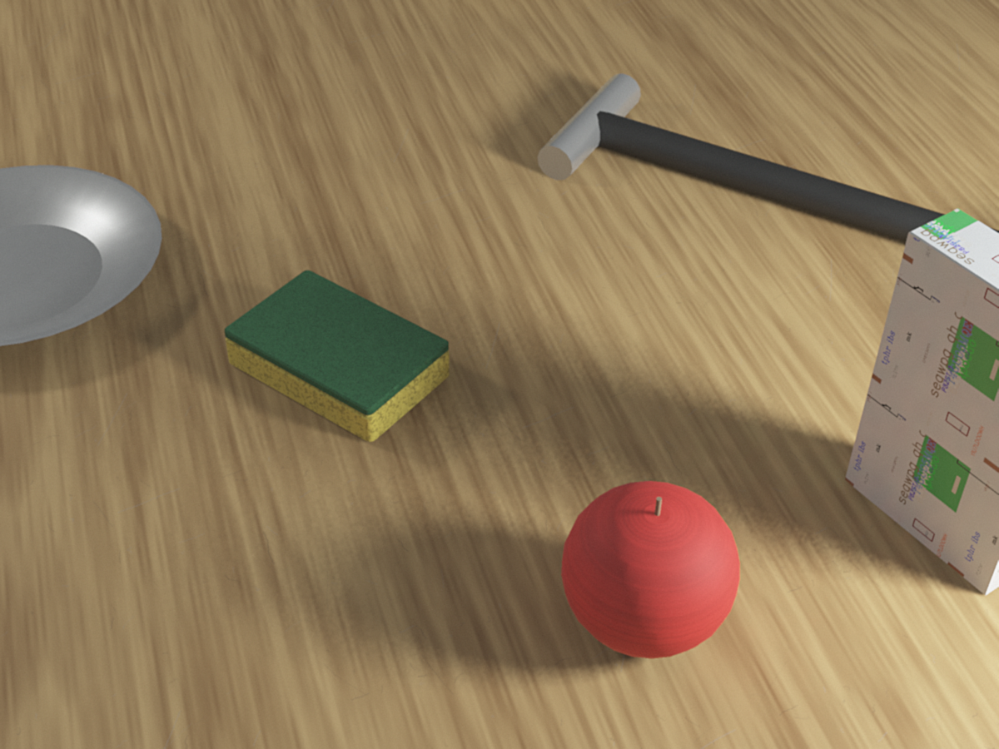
Operator: Please give distance of the hammer near (718, 165) from the sponge near (338, 354).
Robot: 12.4 in.
Operator: Tell me how far into the scene the hammer near (718, 165) sits, measured from the camera.
Robot: 37.8 in.
Operator: Depth reading at the sponge near (338, 354)?
Robot: 31.6 in.
Operator: In this photo, does point (613, 186) lie less than 30 in from the point the shot was taken from? Return a boolean.
Robot: False
Operator: Measure point (872, 349) to point (899, 6), straight line.
Robot: 17.4 in.
Operator: I'd like the distance from the camera to point (449, 492).
Robot: 30.0 in.
Operator: Which is farther from the spot the photo was taken from, point (757, 204) or point (920, 267)?
Robot: Point (757, 204).
Operator: What's the depth of point (872, 349) in this frame?
Robot: 33.5 in.
